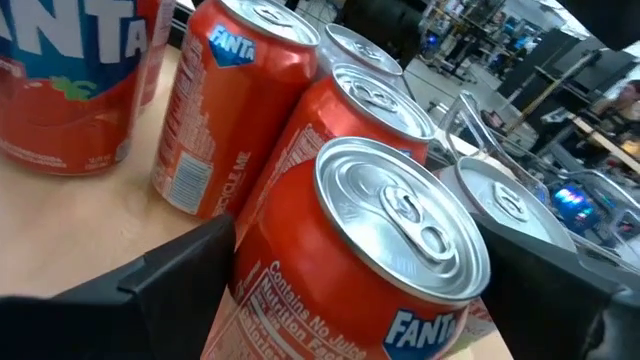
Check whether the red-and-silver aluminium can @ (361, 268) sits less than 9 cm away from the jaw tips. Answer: Yes.
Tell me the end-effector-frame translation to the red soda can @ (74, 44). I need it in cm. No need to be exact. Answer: 11 cm to the left, 6 cm up, 5 cm forward.
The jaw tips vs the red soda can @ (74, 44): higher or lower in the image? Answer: Lower.
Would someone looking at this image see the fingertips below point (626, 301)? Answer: No.
